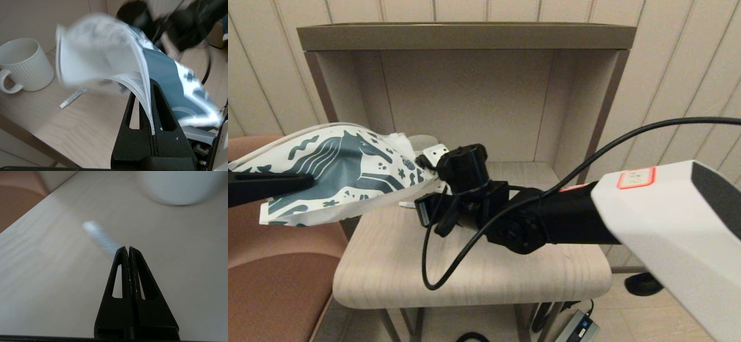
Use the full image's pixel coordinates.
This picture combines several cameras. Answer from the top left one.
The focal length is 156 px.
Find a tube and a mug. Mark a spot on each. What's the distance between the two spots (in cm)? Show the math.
Tube: pixel (73, 98), depth ≈ 37.2 cm
Mug: pixel (23, 65), depth ≈ 32.9 cm
Offset across the image ≈ 11.5 cm
Depth offset = 37.2 - 32.9 = 4.3 cm
Total distance = √(offset across the image² + depth offset²) = √(11.5² + 4.3²) = 12.3 cm
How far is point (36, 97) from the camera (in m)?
0.373
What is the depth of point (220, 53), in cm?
153.4
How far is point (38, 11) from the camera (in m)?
0.444
